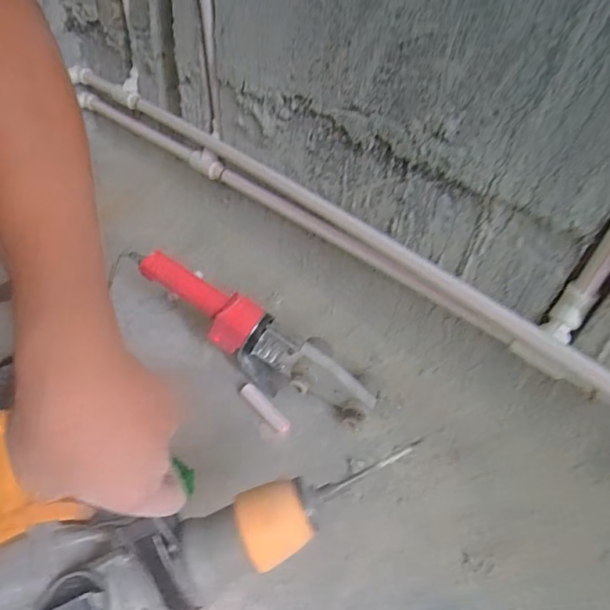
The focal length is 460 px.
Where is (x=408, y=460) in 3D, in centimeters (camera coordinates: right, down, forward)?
(12.6, 18.8, 55.6)

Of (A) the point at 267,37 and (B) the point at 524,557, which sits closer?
(B) the point at 524,557

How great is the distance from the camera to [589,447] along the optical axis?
50.6 centimetres

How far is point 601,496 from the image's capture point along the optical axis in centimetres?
51.1

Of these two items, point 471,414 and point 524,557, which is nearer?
point 524,557

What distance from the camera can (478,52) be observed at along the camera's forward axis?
39.9cm

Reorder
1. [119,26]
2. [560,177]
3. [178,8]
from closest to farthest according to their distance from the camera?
[560,177] < [178,8] < [119,26]

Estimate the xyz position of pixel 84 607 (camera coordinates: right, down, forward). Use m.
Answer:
(-0.145, 0.199, 0.301)

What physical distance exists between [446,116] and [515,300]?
0.661ft

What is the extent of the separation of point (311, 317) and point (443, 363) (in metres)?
0.226

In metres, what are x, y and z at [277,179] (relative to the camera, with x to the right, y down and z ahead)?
(-0.039, -0.177, 0.647)

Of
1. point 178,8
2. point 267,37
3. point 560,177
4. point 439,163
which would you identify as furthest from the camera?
point 178,8

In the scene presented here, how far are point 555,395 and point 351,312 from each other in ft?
0.947

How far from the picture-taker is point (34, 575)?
1.085 feet

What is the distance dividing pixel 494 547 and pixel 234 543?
31.3 centimetres

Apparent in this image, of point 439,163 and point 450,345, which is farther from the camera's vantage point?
point 450,345

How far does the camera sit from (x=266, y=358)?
0.600 meters

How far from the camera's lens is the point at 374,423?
58.8 centimetres

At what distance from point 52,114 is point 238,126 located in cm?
46.2

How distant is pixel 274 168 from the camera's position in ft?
2.193

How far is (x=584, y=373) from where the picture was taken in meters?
0.426

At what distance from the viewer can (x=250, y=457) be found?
1.813 ft

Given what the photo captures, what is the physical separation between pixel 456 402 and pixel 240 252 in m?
0.424
